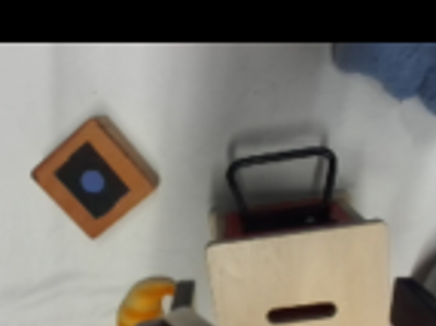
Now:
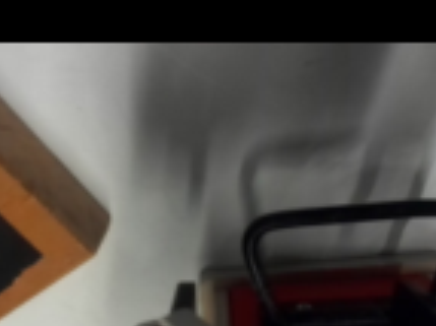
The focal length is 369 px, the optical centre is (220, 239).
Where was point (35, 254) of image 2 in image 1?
[126, 189]
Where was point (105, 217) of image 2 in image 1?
[158, 177]
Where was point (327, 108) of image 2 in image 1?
[269, 113]
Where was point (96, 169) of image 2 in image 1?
[153, 151]
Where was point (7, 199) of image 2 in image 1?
[116, 160]
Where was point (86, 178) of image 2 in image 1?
[148, 157]
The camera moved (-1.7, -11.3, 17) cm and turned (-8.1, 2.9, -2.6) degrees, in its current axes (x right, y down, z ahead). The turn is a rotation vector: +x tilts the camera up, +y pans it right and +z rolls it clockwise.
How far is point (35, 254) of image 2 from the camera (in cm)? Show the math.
In image 1: (126, 189)
Lens distortion: small
With the camera's turn undone = (126, 189) rotated by (8.1, -2.9, 2.6) degrees = (106, 128)
Disparity in y = 128 - 254 = -126 px
Pixels from centre = 128 - 239 = -111 px
Depth = (focal length · move down - pixels from centre · move ahead) / disparity = (369 · (-11.3) - (-111) · 17) / (-126) = (-4169.7 - (-1887)) / (-126) = -2282.7 / (-126) = 18.1 cm
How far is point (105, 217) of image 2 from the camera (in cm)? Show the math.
In image 1: (158, 177)
Lens distortion: small
With the camera's turn undone = (158, 177) rotated by (8.1, -2.9, 2.6) degrees = (140, 117)
Disparity in y = 117 - 217 = -100 px
Pixels from centre = 117 - 239 = -122 px
Depth = (focal length · move down - pixels from centre · move ahead) / disparity = (369 · (-11.3) - (-122) · 17) / (-100) = (-4169.7 - (-2074)) / (-100) = -2095.7 / (-100) = 21.0 cm
